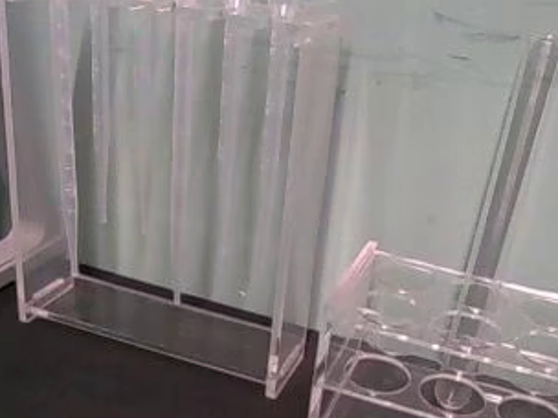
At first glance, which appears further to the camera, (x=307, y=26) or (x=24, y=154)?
(x=24, y=154)

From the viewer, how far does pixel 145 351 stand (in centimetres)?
38.6

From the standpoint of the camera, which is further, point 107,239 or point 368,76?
point 107,239

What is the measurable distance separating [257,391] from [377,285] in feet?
0.270

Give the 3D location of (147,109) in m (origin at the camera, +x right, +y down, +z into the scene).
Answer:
(-0.074, -0.056, 0.421)

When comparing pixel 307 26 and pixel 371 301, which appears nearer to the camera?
pixel 307 26

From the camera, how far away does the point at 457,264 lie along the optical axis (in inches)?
14.87

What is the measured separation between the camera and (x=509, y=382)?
366mm

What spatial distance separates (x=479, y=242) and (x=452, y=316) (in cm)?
4.0

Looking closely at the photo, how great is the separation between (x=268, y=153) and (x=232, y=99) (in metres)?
0.035

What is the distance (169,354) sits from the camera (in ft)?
1.254

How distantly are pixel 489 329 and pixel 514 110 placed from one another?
110mm

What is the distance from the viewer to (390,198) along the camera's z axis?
38.1cm

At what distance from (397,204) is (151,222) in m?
0.156

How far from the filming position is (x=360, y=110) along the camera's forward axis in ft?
1.220

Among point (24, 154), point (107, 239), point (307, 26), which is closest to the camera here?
point (307, 26)

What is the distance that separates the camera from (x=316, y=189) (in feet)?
1.260

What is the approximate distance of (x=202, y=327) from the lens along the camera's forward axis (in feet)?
1.339

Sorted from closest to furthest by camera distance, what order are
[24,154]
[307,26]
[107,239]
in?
[307,26]
[24,154]
[107,239]

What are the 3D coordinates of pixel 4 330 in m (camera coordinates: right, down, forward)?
(-0.148, 0.067, 0.392)

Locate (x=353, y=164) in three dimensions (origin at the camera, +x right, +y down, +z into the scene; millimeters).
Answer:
(39, -23, 383)

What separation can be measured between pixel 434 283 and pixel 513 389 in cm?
6.7

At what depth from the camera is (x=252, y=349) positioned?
0.392 m
